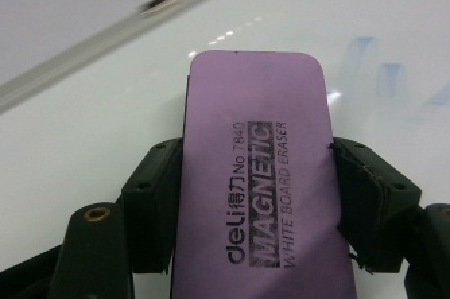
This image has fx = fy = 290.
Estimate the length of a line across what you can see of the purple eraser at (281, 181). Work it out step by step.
Physical size ≈ 4.4 cm
Edges: (182, 181), (336, 181)
Size in pixels = 336 - 182 = 154 px
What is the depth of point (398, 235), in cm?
6.7
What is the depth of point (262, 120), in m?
0.09
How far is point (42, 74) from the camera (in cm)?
15.6
